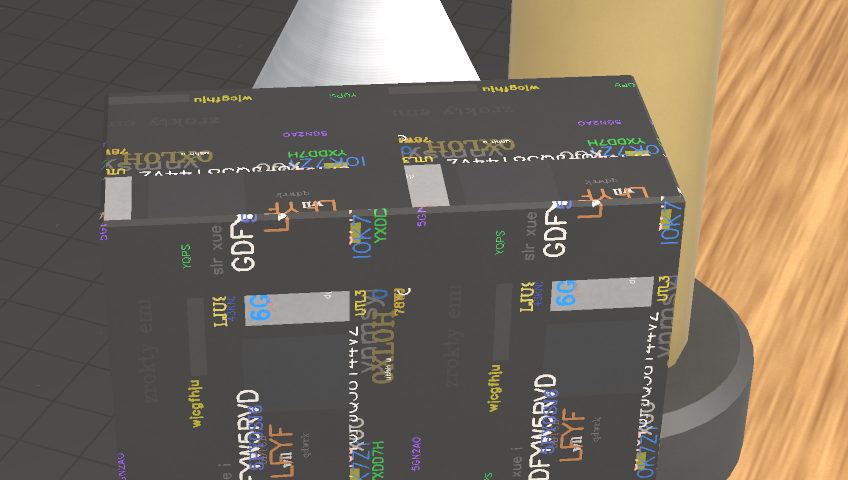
Check whether the distance from the camera to the spot at pixel (558, 437) is below 0.18 metres. Answer: No
Camera distance of the spot at pixel (484, 143)? A rough figure will do. Answer: 0.35 metres or so.
Is the spot at pixel (319, 355) less than 0.5 metres away from where the picture was taken? Answer: Yes
Compute the depth of the spot at pixel (2, 92) in camera coordinates. A rough figure will do. Answer: Estimated at 2.07 metres.
What distance is the spot at pixel (373, 291) from the camera at? A rough figure will do. Answer: The camera is 0.34 metres from the spot at pixel (373, 291).
Estimate depth: the spot at pixel (613, 329). A rough figure will do. Answer: 0.35 metres.
depth from camera for the spot at pixel (286, 140)
A rough figure will do. Answer: That's 0.35 metres.
